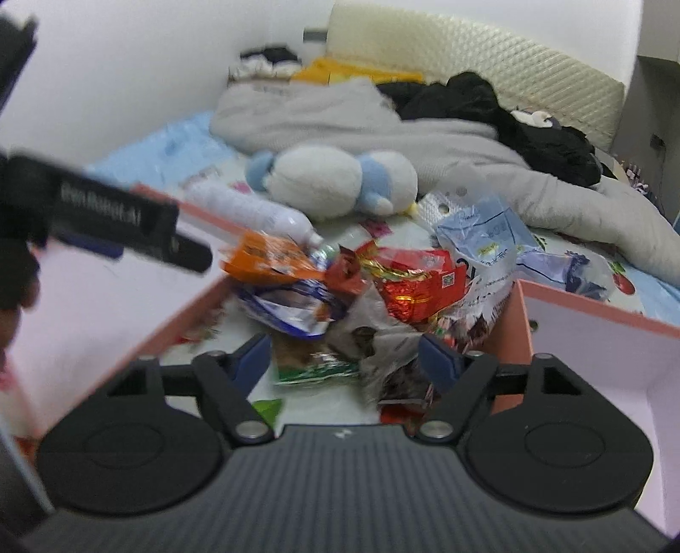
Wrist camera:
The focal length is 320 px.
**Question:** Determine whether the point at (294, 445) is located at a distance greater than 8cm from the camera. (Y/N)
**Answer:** N.

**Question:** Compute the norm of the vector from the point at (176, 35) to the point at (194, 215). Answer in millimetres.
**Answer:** The distance is about 1359mm.

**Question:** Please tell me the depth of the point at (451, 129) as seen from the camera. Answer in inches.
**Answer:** Estimated at 25.5in.

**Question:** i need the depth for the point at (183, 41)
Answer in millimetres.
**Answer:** It's about 1138mm away.

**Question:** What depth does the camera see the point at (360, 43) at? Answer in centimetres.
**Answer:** Estimated at 151.6cm.

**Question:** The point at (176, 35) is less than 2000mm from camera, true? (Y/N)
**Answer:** Y.

